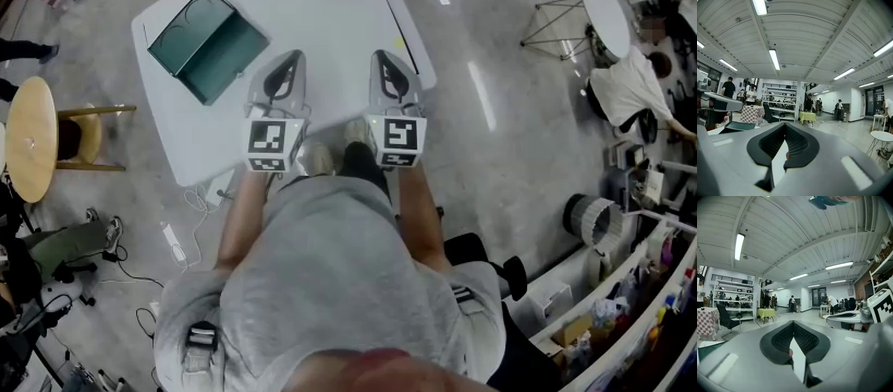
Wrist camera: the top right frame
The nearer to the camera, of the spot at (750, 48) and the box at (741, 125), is the box at (741, 125).
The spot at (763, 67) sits 2.84m from the camera.
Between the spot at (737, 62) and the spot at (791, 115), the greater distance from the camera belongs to the spot at (791, 115).
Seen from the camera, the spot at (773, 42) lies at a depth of 1.36m.
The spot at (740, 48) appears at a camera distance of 1.24m.
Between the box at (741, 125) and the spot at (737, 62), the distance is 3.53m.
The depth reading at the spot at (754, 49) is 1.49m.
